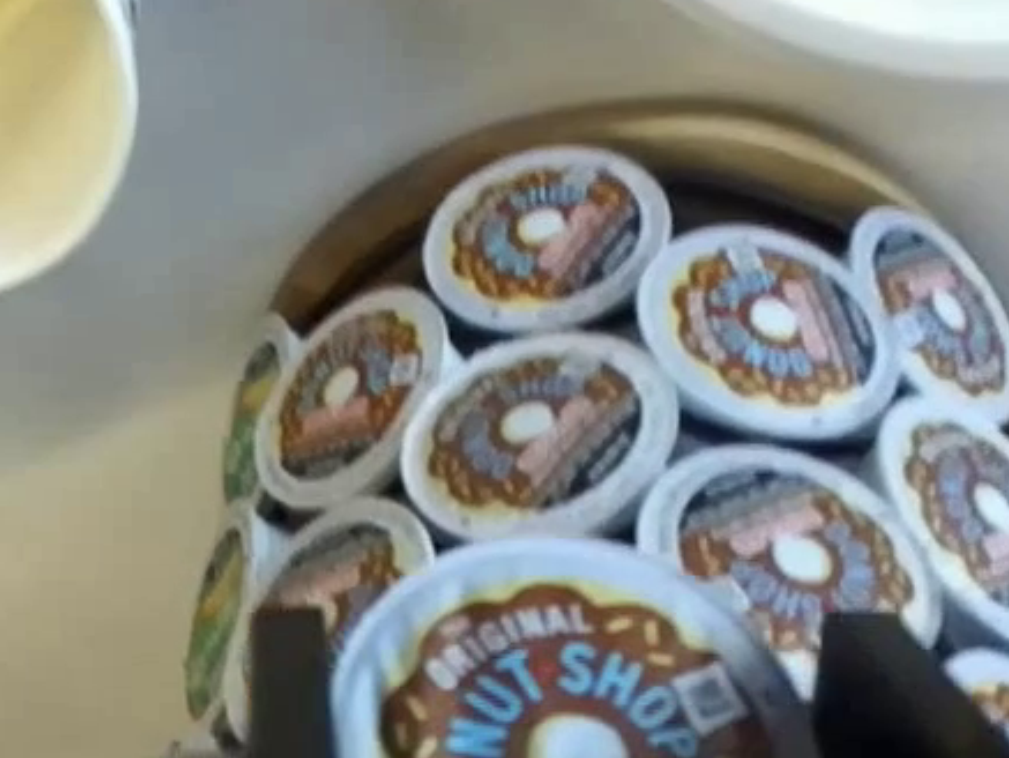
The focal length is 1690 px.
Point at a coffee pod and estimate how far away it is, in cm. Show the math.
Location: (555, 223)
Endpoints: (424, 253), (669, 225)
Apparent span = √((669 - 424)² + (253 - 225)²) = 247 px
Real span ≈ 5.0 cm
Depth = focal length × real span / apparent span = 1690 × 5.0 / 247 = 34.2 cm
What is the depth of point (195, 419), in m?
0.465
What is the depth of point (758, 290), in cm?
31.7
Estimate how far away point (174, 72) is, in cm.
39.3
